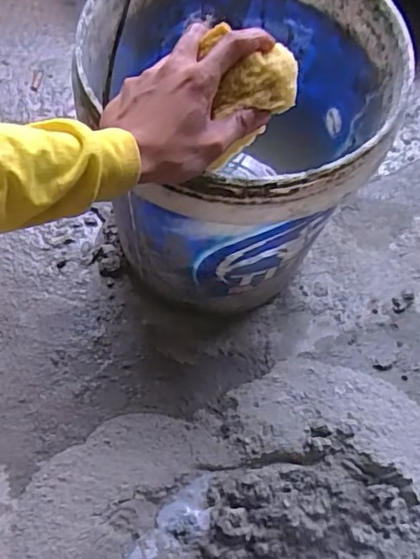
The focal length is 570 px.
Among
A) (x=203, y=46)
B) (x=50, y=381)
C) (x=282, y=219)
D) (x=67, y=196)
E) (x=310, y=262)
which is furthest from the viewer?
(x=310, y=262)

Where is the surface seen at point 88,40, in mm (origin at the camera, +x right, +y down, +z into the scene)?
(-116, -220, 543)

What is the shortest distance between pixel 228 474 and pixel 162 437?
0.285 ft

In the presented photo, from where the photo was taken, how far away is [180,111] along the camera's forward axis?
0.430 meters

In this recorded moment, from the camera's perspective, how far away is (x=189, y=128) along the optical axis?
43.5cm

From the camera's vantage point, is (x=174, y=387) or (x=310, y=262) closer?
(x=174, y=387)

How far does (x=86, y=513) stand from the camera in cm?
58.9

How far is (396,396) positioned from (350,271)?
7.08 inches

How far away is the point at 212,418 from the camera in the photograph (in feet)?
2.253

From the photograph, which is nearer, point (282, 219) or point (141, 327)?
point (282, 219)

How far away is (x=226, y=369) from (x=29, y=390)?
250 millimetres

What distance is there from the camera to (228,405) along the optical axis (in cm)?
69.9

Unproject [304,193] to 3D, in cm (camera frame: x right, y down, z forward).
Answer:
(7.4, -6.8, 48.8)

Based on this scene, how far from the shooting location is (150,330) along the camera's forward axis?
73.8 centimetres

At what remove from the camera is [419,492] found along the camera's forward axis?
0.647 m

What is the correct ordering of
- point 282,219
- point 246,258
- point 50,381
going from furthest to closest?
point 50,381 > point 246,258 > point 282,219

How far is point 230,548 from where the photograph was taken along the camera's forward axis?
23.99 inches

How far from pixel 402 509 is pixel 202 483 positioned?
220 millimetres

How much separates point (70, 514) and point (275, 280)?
35.3 centimetres

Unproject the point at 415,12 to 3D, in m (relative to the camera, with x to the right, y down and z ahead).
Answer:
(0.353, -0.465, 1.104)

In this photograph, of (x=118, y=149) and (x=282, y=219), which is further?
(x=282, y=219)

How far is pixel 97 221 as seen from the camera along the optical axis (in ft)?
2.642

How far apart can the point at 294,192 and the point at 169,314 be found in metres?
0.318
